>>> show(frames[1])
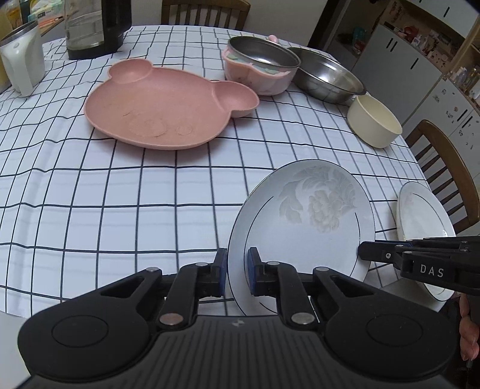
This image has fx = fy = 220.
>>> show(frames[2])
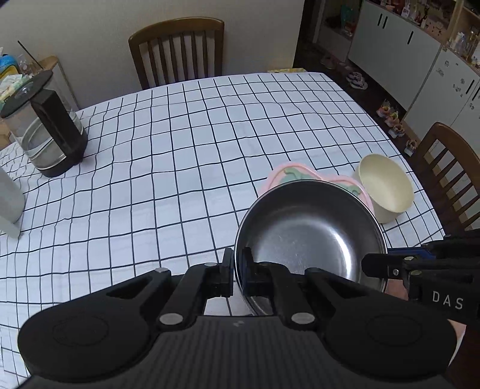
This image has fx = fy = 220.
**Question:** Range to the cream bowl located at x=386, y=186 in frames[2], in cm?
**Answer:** The cream bowl located at x=386, y=186 in frames[2] sits about 35.1 centimetres away.

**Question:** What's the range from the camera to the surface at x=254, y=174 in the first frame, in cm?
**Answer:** Roughly 26.1 centimetres.

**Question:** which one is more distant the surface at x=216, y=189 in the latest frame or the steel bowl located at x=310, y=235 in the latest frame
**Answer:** The surface at x=216, y=189 in the latest frame sits farther back.

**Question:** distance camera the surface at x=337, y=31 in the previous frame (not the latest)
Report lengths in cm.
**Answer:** Maybe 221.5 centimetres.

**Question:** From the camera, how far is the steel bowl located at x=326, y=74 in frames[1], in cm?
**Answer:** It's roughly 43.8 centimetres from the lens.

